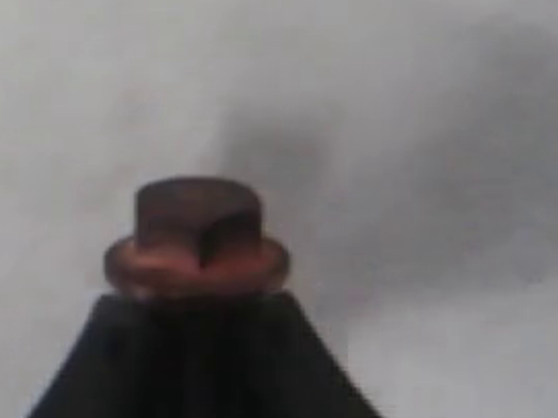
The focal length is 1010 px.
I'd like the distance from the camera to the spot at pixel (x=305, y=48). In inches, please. 6
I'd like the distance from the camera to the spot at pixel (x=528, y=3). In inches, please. 6
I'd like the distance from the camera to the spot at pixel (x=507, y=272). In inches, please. 6
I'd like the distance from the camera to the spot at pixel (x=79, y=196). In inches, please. 6
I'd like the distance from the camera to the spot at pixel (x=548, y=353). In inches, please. 6
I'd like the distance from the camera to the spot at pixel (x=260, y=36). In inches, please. 6
